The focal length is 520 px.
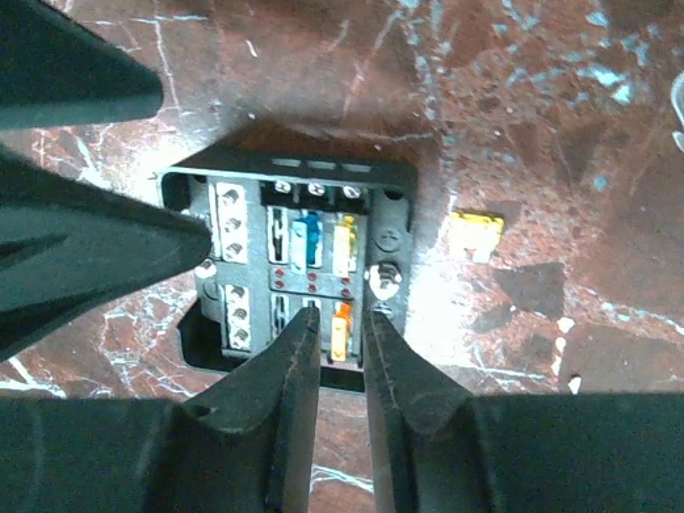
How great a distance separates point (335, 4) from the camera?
171 mm

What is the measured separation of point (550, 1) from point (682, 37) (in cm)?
4.1

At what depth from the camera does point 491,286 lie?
202 mm

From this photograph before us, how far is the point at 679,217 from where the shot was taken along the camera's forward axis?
177mm

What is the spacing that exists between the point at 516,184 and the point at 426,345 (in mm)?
78

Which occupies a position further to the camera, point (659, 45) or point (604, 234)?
point (604, 234)

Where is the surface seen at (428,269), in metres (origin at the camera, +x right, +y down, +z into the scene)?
(0.034, 0.005, 0.205)

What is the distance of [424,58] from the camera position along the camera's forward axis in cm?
17.2

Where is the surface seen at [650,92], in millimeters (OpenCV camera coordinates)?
(99, -53, 163)

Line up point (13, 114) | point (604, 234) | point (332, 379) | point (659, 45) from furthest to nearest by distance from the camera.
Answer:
point (332, 379)
point (604, 234)
point (659, 45)
point (13, 114)

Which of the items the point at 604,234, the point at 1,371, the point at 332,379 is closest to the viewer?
the point at 604,234

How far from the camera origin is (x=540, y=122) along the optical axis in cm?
17.3

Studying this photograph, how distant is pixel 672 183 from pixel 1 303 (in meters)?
0.196

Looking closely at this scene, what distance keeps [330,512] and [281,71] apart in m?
0.225

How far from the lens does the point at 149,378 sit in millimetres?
262

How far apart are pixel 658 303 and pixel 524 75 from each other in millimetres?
100

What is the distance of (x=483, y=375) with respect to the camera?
0.221 metres

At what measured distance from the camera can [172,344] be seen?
9.78 inches

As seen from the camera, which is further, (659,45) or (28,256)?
(659,45)

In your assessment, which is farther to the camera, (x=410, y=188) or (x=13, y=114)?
(x=410, y=188)

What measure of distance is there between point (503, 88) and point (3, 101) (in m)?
0.147

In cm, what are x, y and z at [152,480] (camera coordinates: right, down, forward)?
(-1.3, 1.5, 3.4)

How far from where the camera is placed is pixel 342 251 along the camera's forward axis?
18.0 cm
